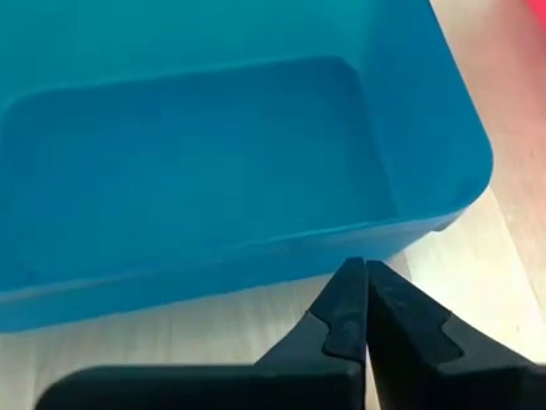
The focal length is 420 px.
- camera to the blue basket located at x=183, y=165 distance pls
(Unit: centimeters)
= 18.8
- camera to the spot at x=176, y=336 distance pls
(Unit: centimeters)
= 15.9
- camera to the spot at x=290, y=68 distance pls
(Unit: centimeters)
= 20.7
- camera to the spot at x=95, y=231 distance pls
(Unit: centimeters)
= 17.8
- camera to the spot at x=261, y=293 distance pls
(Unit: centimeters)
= 16.3
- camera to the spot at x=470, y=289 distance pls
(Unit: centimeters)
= 15.8
